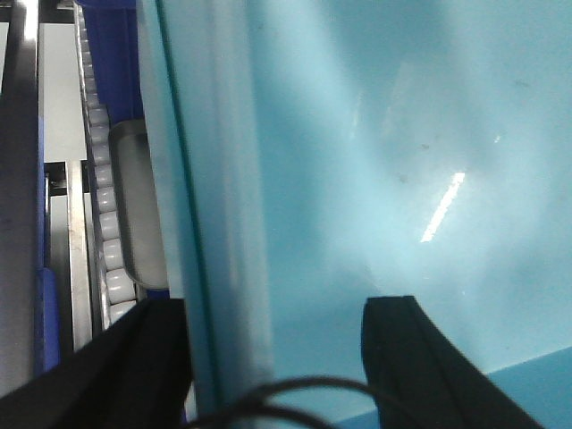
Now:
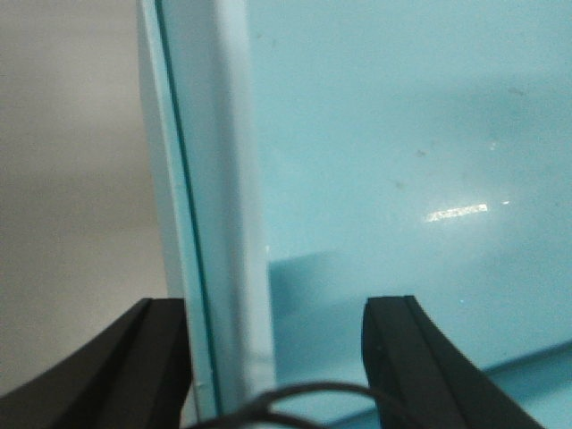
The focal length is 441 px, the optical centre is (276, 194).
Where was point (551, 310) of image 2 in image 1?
[554, 306]
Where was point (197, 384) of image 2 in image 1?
[198, 380]
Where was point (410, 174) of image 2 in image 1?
[413, 168]
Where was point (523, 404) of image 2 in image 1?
[525, 400]
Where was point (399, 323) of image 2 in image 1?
on the gripper
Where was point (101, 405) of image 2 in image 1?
on the gripper
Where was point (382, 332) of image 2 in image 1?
on the gripper
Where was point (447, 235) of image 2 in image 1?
[450, 230]
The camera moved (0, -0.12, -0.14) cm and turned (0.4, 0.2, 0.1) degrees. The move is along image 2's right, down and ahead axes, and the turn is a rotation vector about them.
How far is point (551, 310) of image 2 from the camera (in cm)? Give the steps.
Same point in image 1: (554, 306)
Lens distortion: small
Without the rotation = (554, 306) rotated by (-0.4, -0.2, -0.1) degrees = (553, 309)
Parallax in x = 553 - 551 = 2 px, too small to triangulate
Depth ~ 22.4 cm
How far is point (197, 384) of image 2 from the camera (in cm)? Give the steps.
Same point in image 1: (198, 380)
Lens distortion: small
Without the rotation = (198, 380) rotated by (-0.4, -0.2, -0.1) degrees = (197, 384)
Parallax in x = 197 - 197 = 0 px, too small to triangulate
Depth ~ 9.0 cm
